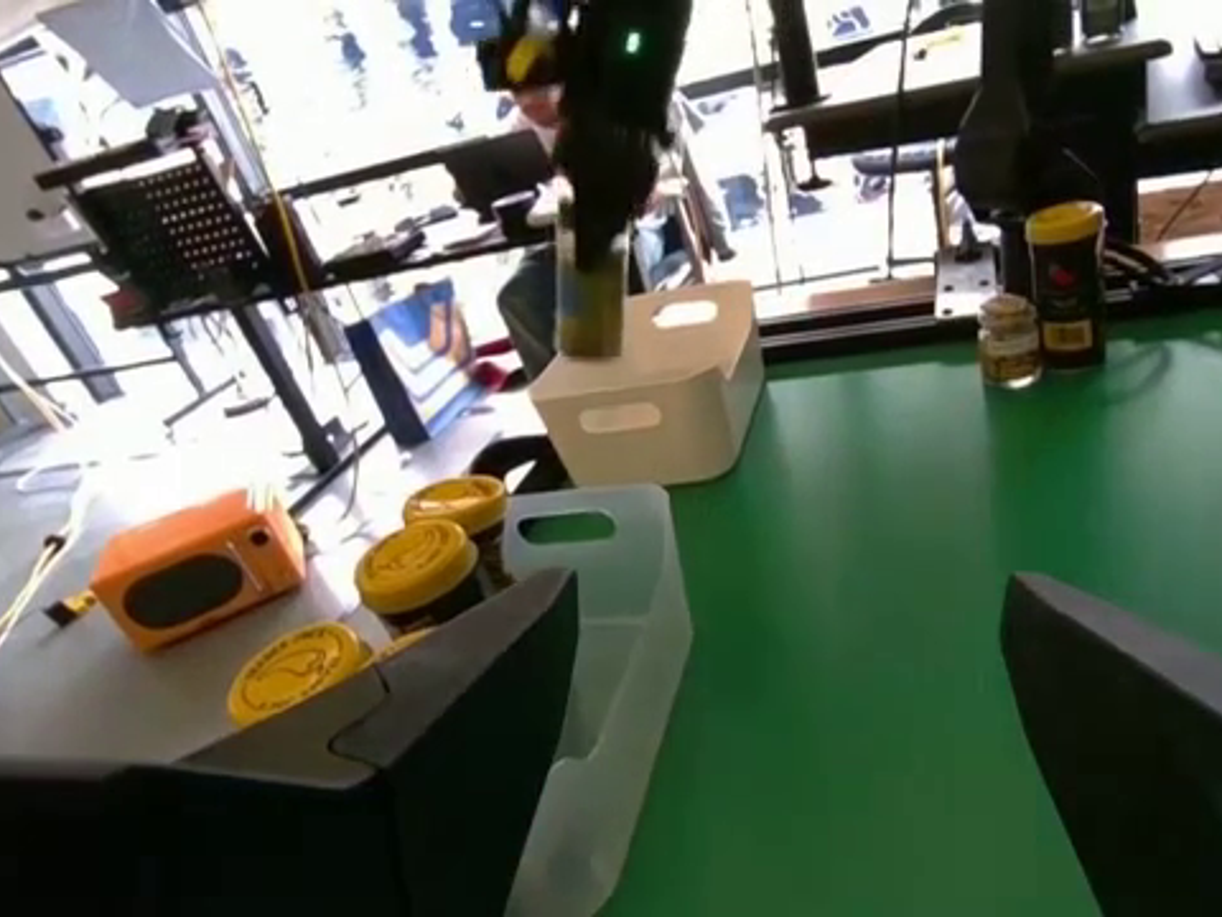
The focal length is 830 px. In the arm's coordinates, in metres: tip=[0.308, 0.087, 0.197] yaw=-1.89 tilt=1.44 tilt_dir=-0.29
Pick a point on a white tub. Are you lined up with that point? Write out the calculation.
White tub: pixel (647, 383)
Where the gripper would land if lowered vertically: below the image
Error right in the image ≈ -0.086 m
Error up in the image ≈ 0.412 m
Image right, in the arm's axes = (cos(yaw), sin(yaw)) = (cos(-1.89), sin(-1.89)) = (-0.314, -0.949)
Image up, in the arm's axes = (-sin(yaw), cos(yaw)) = (0.949, -0.314)
Move = error right × image right + error up × image up = -0.086 × (-0.314, -0.949) + 0.412 × (0.949, -0.314) = (0.418, -0.048) m
Goal = tip + move = (0.308, 0.087) + (0.418, -0.048) = (0.726, 0.039) m
Distance to move = √(0.418² + (-0.048)²) = 0.421 m
Lined up (within 0.02 m)? 0.421 ≥ 0.02, so no
